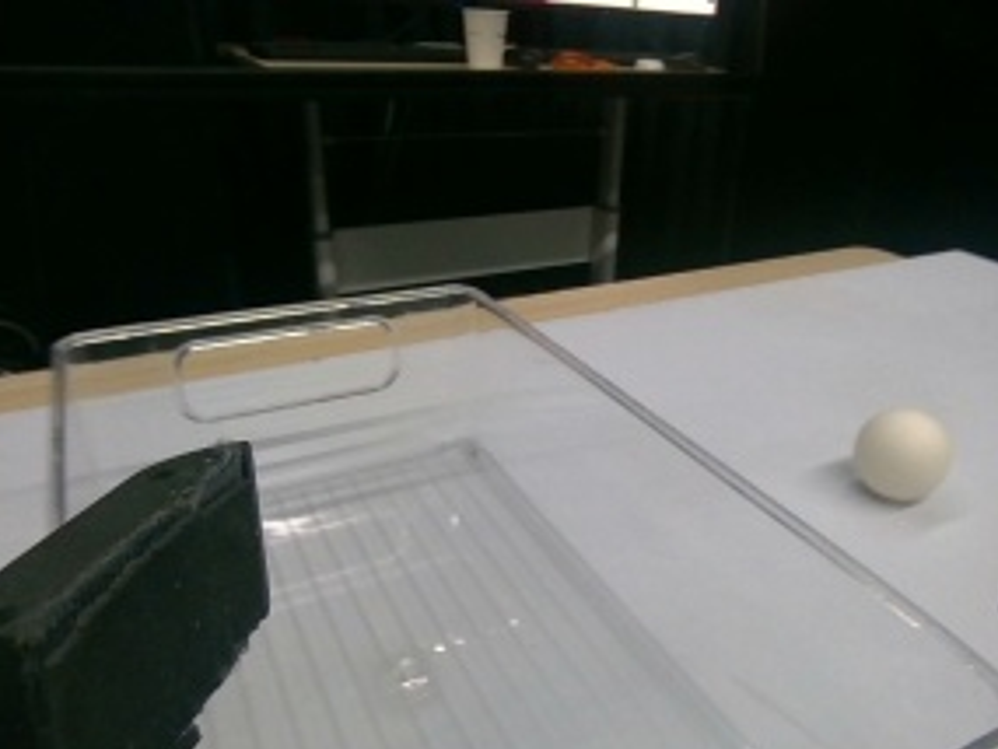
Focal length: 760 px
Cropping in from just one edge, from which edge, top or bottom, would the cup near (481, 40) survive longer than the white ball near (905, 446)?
bottom
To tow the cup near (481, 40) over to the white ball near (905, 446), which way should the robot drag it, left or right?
right
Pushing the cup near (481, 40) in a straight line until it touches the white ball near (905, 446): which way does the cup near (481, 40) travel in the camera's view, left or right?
right
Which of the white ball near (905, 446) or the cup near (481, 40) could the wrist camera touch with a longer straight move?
the cup
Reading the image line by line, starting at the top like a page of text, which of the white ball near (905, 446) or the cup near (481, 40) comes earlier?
the cup
